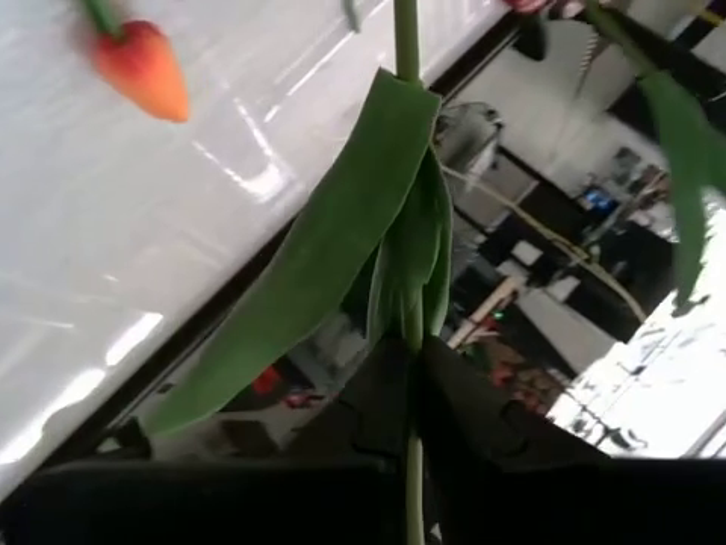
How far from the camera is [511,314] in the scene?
11.119ft

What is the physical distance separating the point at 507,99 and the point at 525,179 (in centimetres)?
53.8

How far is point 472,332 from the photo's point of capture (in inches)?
111.99

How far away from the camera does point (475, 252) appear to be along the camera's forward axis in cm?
294.7

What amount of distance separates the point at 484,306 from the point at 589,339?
1055 millimetres

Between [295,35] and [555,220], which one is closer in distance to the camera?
[295,35]

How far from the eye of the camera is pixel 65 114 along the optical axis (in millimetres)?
230

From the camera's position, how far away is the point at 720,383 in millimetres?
3268

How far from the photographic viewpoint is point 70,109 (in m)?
0.230

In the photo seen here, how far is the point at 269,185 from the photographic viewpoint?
1.279ft

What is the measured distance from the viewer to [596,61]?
12.272 feet

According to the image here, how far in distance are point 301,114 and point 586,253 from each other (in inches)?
105.27

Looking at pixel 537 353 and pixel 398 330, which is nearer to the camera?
pixel 398 330

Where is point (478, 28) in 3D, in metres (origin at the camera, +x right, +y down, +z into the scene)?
(0.109, -0.230, 0.458)

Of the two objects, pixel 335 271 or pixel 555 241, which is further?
pixel 555 241

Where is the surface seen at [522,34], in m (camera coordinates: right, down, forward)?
(0.163, -0.243, 0.496)

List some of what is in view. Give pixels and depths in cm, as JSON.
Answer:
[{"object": "long green leaf", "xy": [325, 288], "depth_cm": 10.5}]

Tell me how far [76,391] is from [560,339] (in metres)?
3.376
